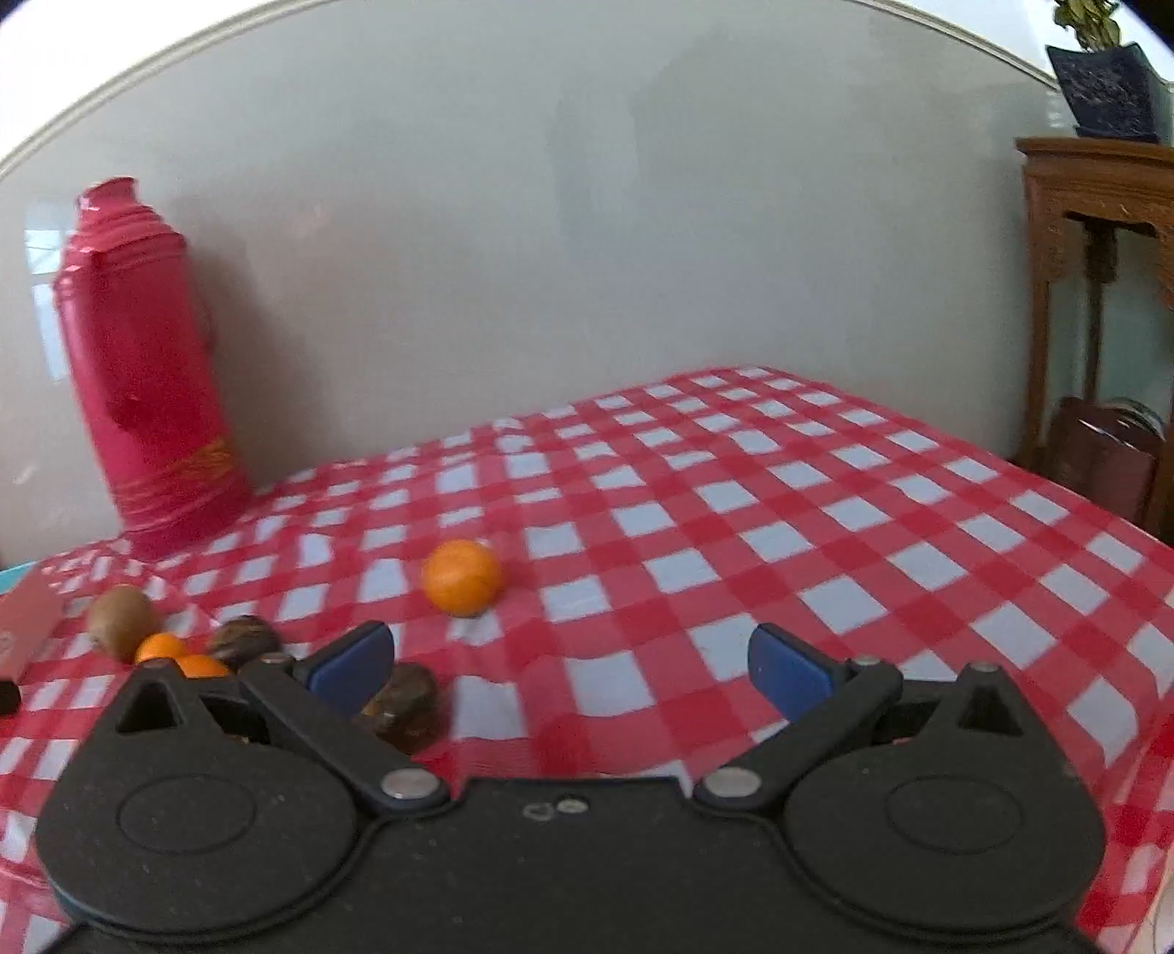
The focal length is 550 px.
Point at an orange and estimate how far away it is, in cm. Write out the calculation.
Pixel: (462, 571)
Endpoints: (444, 612), (479, 543)
Apparent size = √((479 - 444)² + (612 - 543)²) = 77 px
Physical size ≈ 3.8 cm
Depth = focal length × physical size / apparent size = 550 × 3.8 / 77 = 27.1 cm
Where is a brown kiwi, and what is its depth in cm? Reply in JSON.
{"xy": [119, 617], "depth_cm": 25.3}
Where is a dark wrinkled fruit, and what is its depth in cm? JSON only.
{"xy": [238, 641], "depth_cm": 23.1}
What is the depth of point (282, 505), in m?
0.451
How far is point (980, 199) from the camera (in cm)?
59.3
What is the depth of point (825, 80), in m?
0.494
